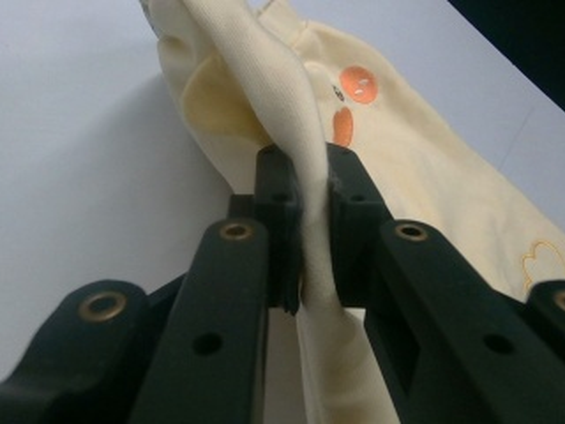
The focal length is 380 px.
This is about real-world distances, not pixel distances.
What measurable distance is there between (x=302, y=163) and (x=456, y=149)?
25.5 cm

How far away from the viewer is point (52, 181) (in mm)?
171

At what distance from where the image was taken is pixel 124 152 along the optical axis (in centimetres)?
19.5

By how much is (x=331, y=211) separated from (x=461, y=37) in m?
0.47

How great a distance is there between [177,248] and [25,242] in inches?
2.45

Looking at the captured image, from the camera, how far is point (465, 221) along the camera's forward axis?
11.14 inches

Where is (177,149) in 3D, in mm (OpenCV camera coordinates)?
(-58, -34, 210)

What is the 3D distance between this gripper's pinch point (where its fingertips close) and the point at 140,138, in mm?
128

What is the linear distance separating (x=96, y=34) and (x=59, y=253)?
140 millimetres

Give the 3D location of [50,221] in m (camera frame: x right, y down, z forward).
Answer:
(-0.100, 0.004, 0.163)

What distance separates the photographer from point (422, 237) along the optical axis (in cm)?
8.0

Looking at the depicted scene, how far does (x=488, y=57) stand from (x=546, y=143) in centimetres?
12.9

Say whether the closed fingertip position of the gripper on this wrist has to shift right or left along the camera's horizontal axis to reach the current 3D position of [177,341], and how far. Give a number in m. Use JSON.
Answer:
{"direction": "left", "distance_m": 0.018}

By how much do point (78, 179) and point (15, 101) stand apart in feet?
0.17

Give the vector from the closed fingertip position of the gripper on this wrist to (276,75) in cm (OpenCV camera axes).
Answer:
(-0.4, -3.3, -0.3)

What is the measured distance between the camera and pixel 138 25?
242 millimetres

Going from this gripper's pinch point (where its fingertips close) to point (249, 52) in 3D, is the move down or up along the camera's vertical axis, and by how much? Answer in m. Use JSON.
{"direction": "up", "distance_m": 0.039}

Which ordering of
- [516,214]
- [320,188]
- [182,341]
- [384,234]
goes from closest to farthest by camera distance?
[182,341]
[384,234]
[320,188]
[516,214]

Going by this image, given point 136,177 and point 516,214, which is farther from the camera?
point 516,214

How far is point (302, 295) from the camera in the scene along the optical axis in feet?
0.33

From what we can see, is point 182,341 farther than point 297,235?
No

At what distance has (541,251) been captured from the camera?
0.31 meters

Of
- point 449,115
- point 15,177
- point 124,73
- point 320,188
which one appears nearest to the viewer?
point 320,188

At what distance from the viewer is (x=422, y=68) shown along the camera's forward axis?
0.38 metres

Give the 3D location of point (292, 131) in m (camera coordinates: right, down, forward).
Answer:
(0.003, -0.022, 0.104)

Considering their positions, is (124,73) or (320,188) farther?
(124,73)

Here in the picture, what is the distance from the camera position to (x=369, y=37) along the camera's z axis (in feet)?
1.20
